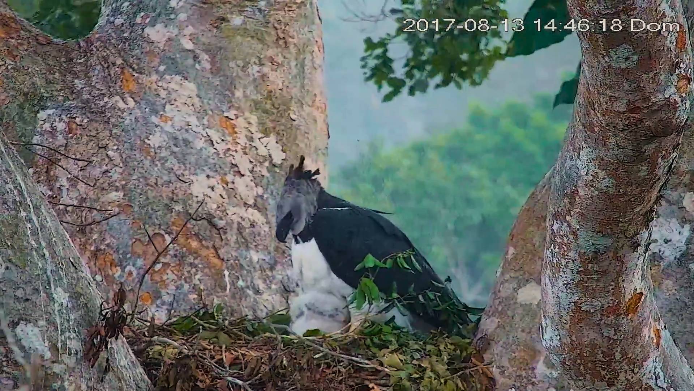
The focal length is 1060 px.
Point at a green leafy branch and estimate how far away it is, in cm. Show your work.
Pixel: (413, 299)
Edge pixels: (355, 270), (479, 314)
Size in pixels = √((479 − 355)² + (314 − 270)²) = 132 px
Actual size ≈ 42.4 cm
Depth = focal length × actual size / size in pixels = 1060 × 42.4 / 132 = 340.5 cm
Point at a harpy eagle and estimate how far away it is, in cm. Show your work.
Pixel: (343, 264)
Edge pixels: (277, 207), (466, 334)
Size in pixels = √((466 − 277)² + (334 − 207)²) = 228 px
Actual size ≈ 75.2 cm
Depth = focal length × actual size / size in pixels = 1060 × 75.2 / 228 = 349.6 cm
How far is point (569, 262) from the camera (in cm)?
228.9
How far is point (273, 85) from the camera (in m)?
3.598
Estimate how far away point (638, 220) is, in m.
2.224
